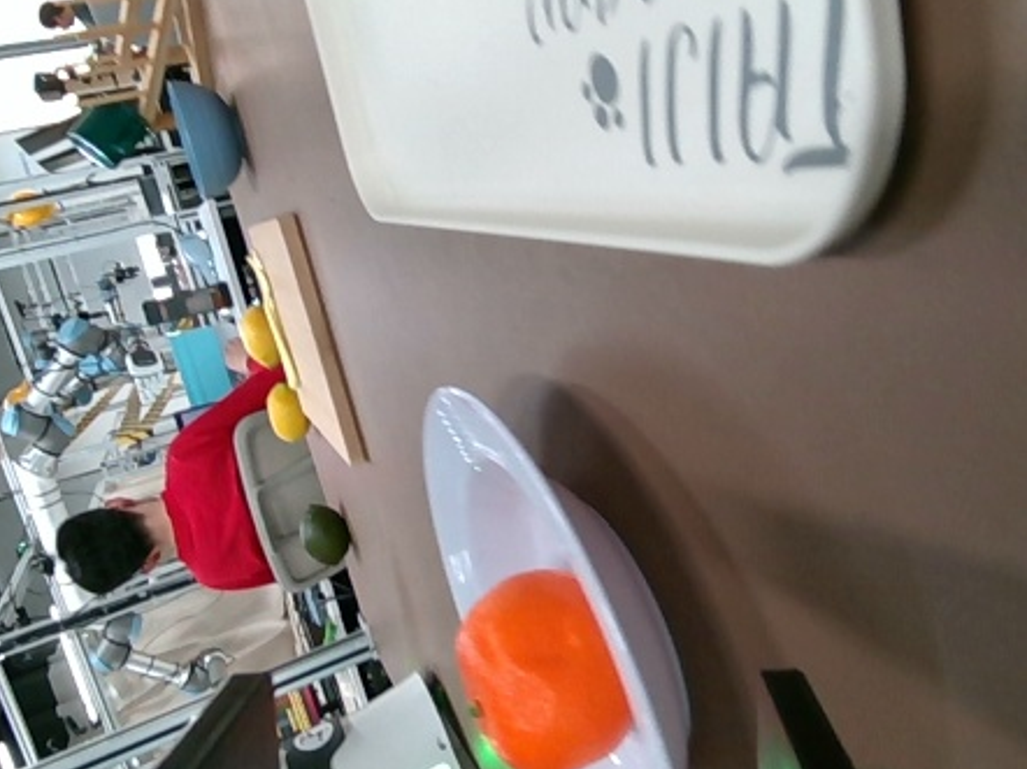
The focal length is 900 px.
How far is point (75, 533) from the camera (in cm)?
193.5
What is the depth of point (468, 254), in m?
0.378
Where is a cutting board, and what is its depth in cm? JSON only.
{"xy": [275, 242], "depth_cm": 87.0}
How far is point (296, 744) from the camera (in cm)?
81.8
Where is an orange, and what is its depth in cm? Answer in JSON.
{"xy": [542, 684], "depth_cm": 30.5}
